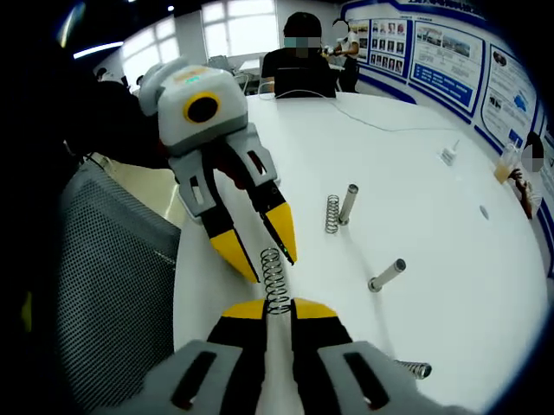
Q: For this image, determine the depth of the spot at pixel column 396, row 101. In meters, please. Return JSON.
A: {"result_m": 0.62}
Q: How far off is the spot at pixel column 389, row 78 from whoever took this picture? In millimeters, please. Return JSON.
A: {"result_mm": 2030}
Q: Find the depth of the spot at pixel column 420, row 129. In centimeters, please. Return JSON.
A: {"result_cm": 43}
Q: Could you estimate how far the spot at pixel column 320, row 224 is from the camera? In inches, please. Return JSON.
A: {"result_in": 9}
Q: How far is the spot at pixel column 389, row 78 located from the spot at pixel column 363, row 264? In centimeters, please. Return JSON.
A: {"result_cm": 347}
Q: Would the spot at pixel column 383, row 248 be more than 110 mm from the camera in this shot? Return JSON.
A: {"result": true}
